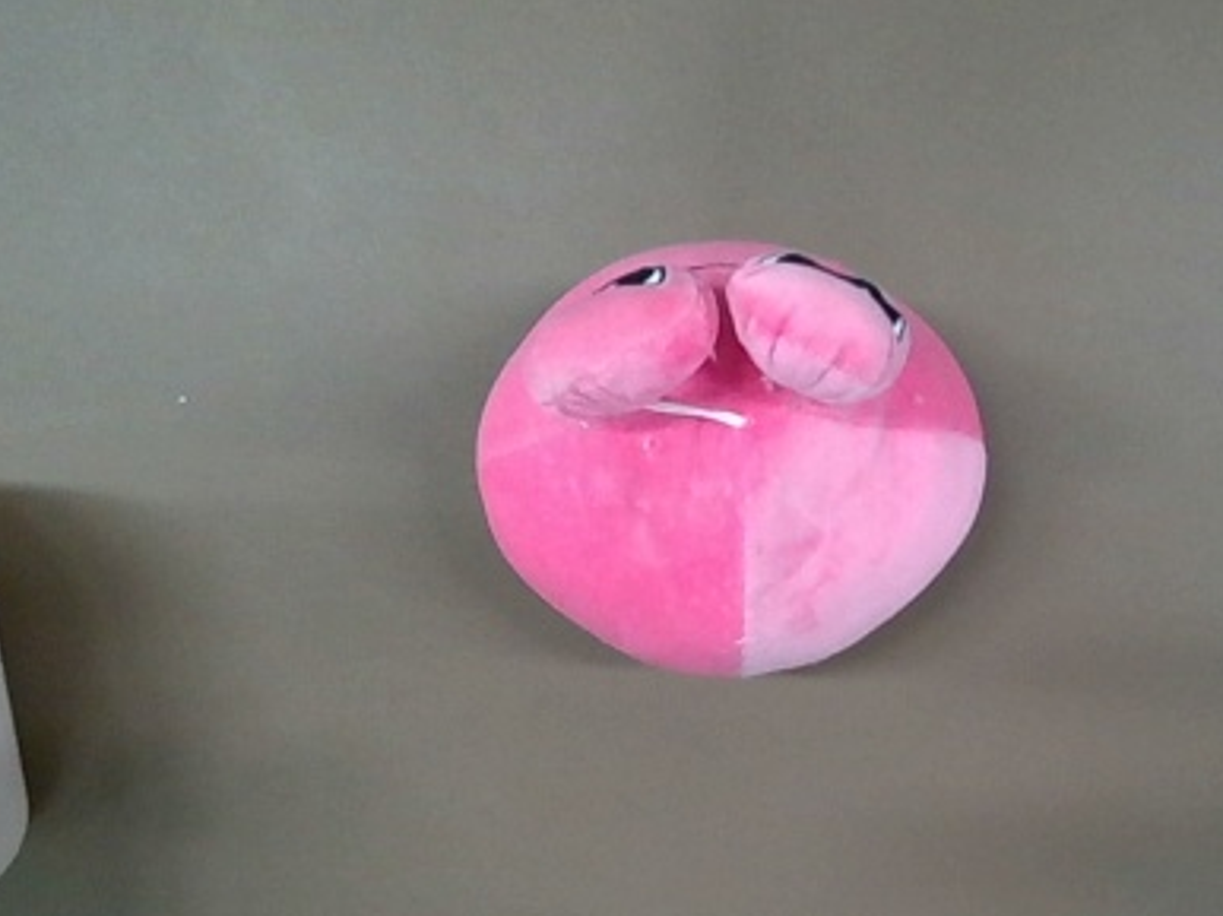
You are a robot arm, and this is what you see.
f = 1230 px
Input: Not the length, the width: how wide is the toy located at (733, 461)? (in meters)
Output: 0.161
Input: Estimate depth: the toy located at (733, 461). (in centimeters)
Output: 38.9
